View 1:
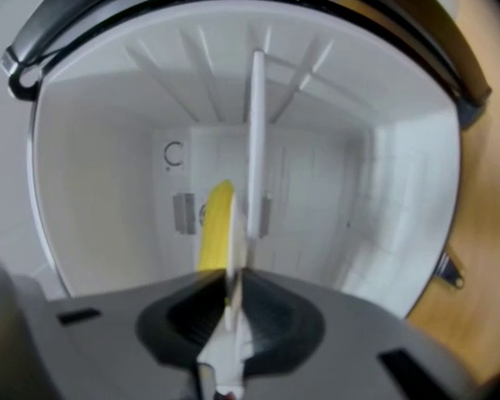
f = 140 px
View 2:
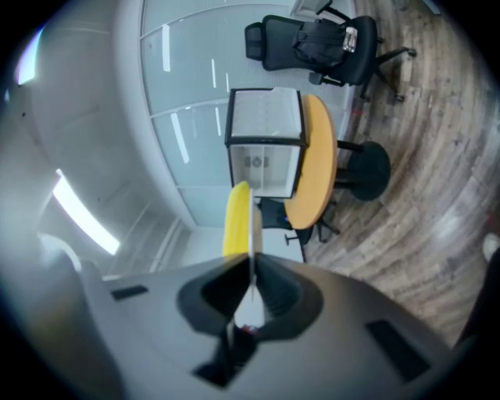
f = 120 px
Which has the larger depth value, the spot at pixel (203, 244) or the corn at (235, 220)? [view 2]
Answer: the spot at pixel (203, 244)
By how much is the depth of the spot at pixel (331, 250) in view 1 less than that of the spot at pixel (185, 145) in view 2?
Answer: 0.987 metres
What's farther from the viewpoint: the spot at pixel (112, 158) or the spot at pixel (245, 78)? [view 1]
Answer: the spot at pixel (112, 158)
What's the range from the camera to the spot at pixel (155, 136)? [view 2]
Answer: roughly 1.179 metres
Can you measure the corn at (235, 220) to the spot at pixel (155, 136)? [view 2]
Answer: roughly 1.810 metres
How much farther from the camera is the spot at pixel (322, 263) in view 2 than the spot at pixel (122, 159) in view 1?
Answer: 1.285 metres
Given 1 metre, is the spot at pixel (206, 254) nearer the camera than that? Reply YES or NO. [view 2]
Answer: NO
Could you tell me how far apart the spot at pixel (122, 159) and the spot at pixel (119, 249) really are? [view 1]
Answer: roughly 0.130 metres
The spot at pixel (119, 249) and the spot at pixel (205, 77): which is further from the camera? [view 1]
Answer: the spot at pixel (119, 249)
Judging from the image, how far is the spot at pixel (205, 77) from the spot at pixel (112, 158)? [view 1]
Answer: roughly 0.154 metres
